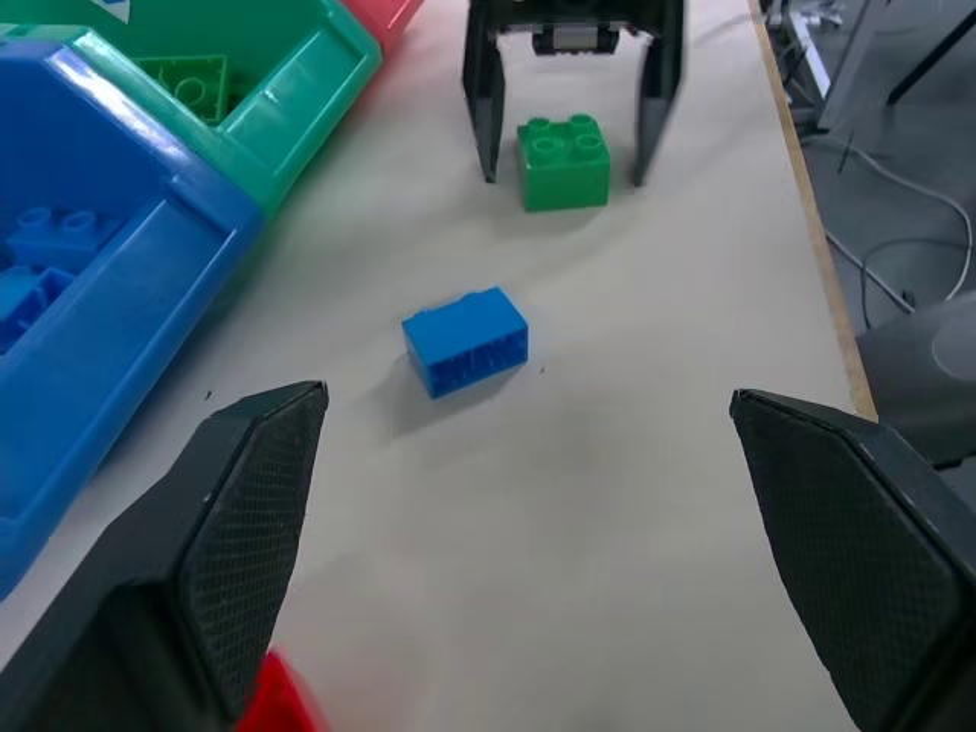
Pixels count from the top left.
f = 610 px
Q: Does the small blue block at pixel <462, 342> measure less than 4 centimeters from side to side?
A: yes
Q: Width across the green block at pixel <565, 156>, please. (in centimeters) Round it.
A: approx. 3 centimeters
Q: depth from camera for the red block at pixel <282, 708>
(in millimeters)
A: approx. 106 millimeters
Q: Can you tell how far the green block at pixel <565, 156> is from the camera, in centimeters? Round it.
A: approx. 23 centimeters
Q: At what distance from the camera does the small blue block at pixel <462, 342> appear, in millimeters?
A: approx. 171 millimeters
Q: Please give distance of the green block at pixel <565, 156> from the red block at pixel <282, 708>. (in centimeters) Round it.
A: approx. 20 centimeters
